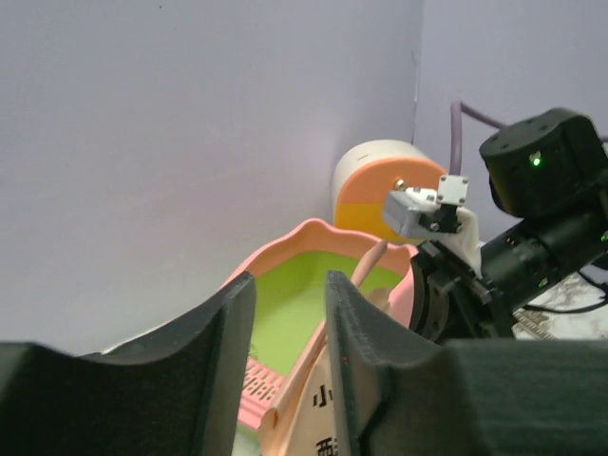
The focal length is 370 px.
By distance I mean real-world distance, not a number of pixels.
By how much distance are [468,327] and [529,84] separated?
26.55 inches

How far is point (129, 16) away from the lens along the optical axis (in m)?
0.49

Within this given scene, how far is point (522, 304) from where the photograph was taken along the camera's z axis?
28.4cm

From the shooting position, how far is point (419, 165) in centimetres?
64.6

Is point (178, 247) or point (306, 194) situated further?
point (306, 194)

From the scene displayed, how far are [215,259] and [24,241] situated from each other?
0.29 m

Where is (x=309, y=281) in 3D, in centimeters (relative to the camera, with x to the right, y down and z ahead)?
(0.3, 9.4, 72.1)

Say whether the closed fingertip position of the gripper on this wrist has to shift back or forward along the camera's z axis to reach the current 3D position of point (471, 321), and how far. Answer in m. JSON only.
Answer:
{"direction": "forward", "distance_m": 0.128}

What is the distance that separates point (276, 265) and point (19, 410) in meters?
0.63

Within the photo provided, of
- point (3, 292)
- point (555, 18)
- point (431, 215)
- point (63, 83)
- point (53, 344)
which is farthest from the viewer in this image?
point (555, 18)

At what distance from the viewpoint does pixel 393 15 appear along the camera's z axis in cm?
79.6

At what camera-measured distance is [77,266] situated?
0.55m

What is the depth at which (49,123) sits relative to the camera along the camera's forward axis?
46.9 centimetres

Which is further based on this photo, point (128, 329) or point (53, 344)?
point (128, 329)

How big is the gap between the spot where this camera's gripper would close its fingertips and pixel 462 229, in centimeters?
15.9

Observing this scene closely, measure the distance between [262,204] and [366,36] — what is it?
41.0 centimetres

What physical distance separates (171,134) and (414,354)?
0.58 m

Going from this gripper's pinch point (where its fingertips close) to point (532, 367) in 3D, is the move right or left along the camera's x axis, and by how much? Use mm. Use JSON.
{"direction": "right", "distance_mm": 27}

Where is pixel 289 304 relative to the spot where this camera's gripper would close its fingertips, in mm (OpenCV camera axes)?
(-26, 113, 537)

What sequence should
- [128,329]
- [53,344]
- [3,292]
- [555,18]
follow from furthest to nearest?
1. [555,18]
2. [128,329]
3. [53,344]
4. [3,292]

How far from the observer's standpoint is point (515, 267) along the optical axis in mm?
276

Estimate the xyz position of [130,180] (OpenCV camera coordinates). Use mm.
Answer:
(-265, -78, 555)

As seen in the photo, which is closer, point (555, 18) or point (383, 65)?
point (555, 18)

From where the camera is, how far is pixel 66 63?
0.46 meters

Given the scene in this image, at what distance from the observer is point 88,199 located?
0.53 m

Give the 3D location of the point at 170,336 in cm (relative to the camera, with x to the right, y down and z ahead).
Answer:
(-3.0, 2.3, 8.2)

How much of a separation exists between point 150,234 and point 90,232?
8.7 cm
